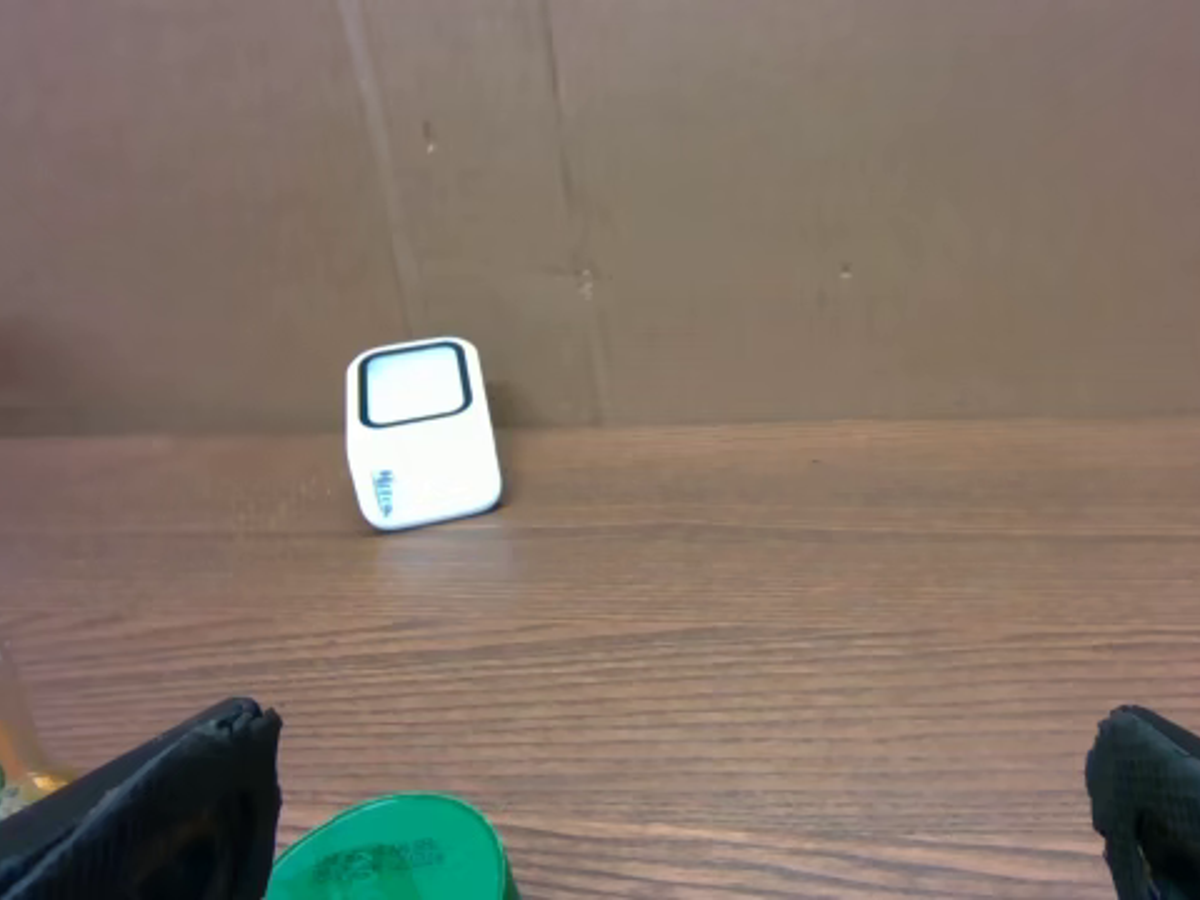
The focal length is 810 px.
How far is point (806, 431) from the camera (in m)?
0.62
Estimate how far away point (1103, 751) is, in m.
0.09
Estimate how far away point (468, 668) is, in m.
0.40
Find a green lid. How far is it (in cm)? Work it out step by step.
Position in the image: (408, 848)
Endpoints: (293, 847), (501, 847)
Apparent size = 501 − 293 = 208 px
Physical size ≈ 5.6 cm
Distance from the camera = focal length × physical size / apparent size = 810 × 5.6 / 208 = 21.8 cm
